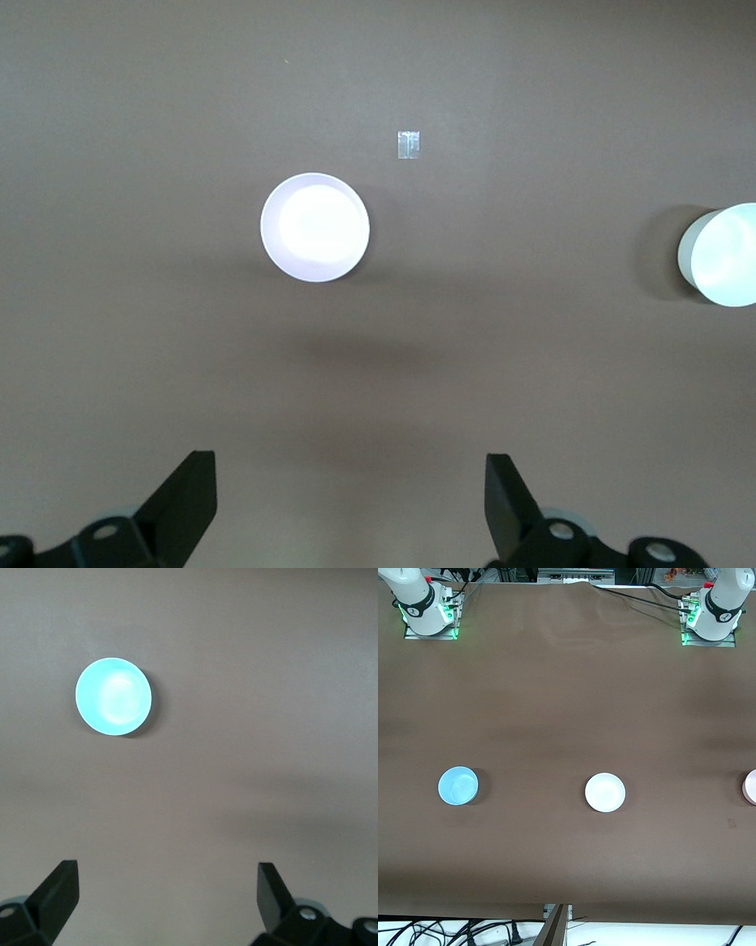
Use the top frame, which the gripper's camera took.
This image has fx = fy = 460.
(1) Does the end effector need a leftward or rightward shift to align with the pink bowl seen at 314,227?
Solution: left
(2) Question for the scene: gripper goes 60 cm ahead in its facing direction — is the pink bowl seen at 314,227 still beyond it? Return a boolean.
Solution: false
